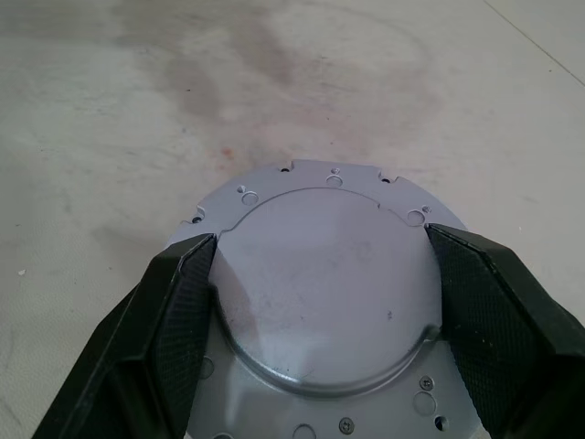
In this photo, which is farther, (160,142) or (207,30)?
(207,30)

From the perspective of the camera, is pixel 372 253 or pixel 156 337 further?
pixel 372 253

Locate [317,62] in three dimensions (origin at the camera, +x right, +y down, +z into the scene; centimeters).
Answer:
(1.7, -9.3, 21.2)

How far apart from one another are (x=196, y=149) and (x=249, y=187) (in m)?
0.07

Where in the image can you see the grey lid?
[328, 292]

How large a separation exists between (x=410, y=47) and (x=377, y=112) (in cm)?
7.5

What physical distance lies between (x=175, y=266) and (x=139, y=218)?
78 millimetres

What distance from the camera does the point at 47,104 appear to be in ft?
0.57

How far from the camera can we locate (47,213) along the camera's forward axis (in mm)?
140

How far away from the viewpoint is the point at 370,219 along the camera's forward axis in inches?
4.09

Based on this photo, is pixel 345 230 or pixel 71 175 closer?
pixel 345 230

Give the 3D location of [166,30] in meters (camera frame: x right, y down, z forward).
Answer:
(-0.075, -0.116, 0.218)

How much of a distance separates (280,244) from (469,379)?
54 mm

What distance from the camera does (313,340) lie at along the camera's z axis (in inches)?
3.26

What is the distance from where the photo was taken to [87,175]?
0.499 feet

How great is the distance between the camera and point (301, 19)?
0.782 ft

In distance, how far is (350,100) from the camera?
7.66 inches

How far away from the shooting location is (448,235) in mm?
91
